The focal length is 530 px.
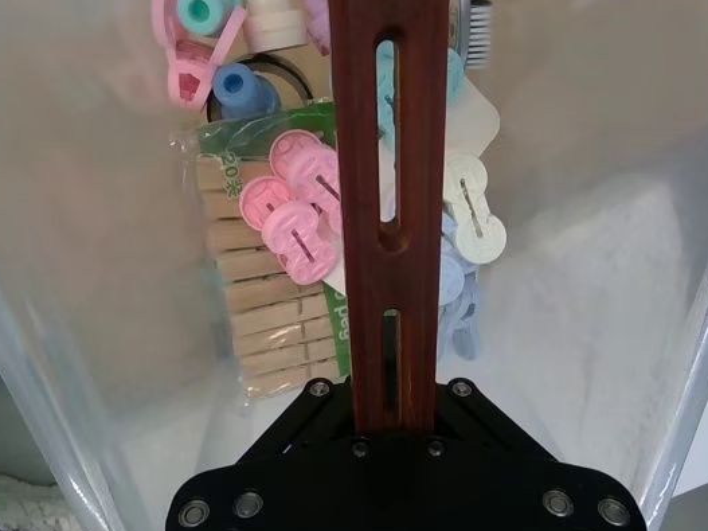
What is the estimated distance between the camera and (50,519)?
1079 millimetres

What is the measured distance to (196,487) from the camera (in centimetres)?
11.3

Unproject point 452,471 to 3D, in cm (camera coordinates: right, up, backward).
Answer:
(2.2, -4.6, -11.6)

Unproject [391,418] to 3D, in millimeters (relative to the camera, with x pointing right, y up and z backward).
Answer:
(9, -38, -131)

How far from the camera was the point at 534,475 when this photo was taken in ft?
0.377

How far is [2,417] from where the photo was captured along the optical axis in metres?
1.065

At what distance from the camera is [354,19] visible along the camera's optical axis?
8.8cm

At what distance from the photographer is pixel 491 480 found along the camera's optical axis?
0.374ft

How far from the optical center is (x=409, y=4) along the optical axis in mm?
88

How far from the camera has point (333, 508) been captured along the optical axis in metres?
0.108

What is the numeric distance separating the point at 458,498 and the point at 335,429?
0.038 m

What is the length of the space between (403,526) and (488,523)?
17 mm

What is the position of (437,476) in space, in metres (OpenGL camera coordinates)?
(0.018, -0.046, -0.115)

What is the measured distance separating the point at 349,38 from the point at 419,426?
9.0 cm

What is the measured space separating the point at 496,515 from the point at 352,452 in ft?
0.111

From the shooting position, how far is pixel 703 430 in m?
0.472
